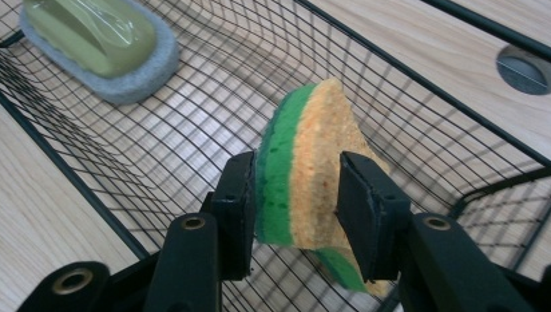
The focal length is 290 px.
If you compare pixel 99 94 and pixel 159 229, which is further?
pixel 99 94

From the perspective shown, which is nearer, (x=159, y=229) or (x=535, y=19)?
(x=159, y=229)

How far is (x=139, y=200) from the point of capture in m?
0.202

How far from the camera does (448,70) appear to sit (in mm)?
226

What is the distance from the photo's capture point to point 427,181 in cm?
19.6

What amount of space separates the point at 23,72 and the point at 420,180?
12.95 inches

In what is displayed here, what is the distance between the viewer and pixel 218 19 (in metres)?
0.252

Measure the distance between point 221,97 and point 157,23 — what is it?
0.257ft

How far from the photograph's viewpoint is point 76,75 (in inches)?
8.60

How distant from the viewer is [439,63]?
0.750ft

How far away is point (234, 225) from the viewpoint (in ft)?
0.251

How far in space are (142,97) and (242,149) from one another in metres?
0.089

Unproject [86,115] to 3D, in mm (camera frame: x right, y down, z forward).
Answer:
(-150, -32, 227)

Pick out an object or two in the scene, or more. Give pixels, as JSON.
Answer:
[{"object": "green-and-yellow sponge", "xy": [305, 162]}, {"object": "round grey hole cover", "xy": [526, 59]}]

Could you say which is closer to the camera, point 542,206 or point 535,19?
point 542,206

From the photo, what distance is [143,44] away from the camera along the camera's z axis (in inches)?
8.29

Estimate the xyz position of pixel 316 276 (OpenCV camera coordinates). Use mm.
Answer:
(25, 75, 179)

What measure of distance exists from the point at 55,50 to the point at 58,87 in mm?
31
